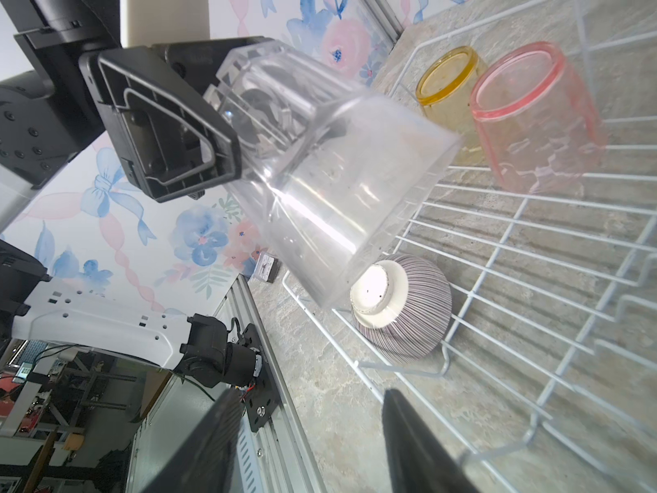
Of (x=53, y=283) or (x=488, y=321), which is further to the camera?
(x=53, y=283)

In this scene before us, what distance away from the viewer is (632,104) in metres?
0.269

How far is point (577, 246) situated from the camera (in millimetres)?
251

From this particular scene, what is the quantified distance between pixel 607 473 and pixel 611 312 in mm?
99

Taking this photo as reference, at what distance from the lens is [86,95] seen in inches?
7.47

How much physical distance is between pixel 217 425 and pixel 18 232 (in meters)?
0.750

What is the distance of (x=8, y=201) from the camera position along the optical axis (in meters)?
0.208

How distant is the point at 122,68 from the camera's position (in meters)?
0.111

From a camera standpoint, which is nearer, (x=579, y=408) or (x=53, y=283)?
(x=579, y=408)

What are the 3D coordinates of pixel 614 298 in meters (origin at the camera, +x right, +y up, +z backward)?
(0.212, -0.036, -0.222)

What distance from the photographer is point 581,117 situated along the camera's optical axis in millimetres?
225

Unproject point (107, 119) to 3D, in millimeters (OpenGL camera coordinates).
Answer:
(-116, 62, -137)

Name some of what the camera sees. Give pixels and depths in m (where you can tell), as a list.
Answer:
- yellow tumbler (444, 85): 0.290 m
- pink tumbler (535, 111): 0.214 m
- clear tumbler (343, 192)

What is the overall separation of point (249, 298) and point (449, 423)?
508 millimetres

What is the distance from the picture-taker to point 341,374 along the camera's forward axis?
36.8cm

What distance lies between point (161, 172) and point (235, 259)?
0.631 m

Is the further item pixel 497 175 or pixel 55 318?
pixel 55 318

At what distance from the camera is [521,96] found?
0.217m
